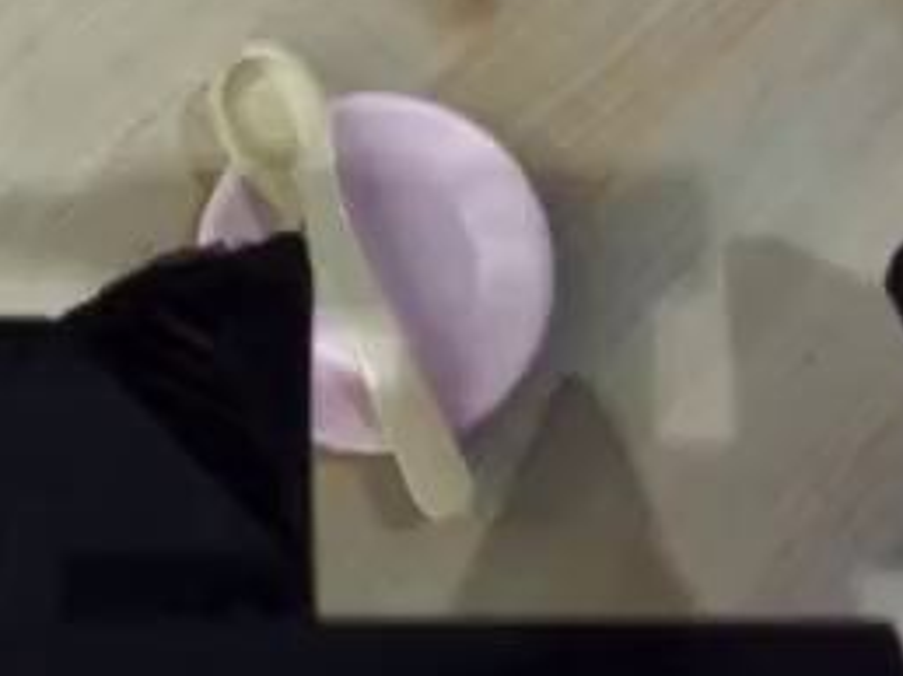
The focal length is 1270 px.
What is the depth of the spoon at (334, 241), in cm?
27.6
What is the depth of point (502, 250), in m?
0.287
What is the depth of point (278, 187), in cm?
27.9
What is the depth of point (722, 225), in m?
0.298
